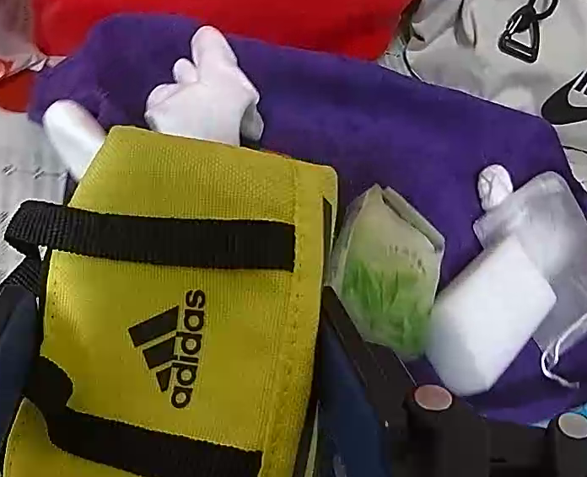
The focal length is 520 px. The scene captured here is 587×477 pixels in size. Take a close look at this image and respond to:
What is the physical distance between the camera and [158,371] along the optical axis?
10.1cm

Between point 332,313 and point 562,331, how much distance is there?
9.60 inches

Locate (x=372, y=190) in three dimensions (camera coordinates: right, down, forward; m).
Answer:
(0.040, -0.023, 0.261)

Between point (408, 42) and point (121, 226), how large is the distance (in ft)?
1.096

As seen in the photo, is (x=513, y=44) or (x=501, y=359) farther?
(x=513, y=44)

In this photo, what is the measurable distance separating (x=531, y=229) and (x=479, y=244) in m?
0.040

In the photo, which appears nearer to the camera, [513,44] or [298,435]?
[298,435]

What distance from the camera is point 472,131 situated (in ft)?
1.125

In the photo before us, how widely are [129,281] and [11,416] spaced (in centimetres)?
3.8

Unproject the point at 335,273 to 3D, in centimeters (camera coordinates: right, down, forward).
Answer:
(1.8, 1.5, 22.5)

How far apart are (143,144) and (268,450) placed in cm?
7.2

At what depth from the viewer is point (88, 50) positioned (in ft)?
0.762

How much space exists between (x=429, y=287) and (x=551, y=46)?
0.705 feet

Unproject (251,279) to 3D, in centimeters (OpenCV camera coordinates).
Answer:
(-0.8, 0.8, 10.7)

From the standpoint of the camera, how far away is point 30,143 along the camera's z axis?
0.234 m

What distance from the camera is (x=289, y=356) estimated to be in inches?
4.03

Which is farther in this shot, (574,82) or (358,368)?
(574,82)

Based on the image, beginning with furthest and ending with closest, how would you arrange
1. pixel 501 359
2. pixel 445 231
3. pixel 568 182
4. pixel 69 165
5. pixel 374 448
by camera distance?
pixel 568 182 → pixel 445 231 → pixel 501 359 → pixel 69 165 → pixel 374 448

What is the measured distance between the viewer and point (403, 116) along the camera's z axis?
32.6 centimetres

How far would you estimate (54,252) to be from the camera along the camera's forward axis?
103mm

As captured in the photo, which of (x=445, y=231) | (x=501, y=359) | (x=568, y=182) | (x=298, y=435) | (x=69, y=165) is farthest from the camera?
(x=568, y=182)

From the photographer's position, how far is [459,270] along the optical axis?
0.298 metres

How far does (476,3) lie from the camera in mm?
319
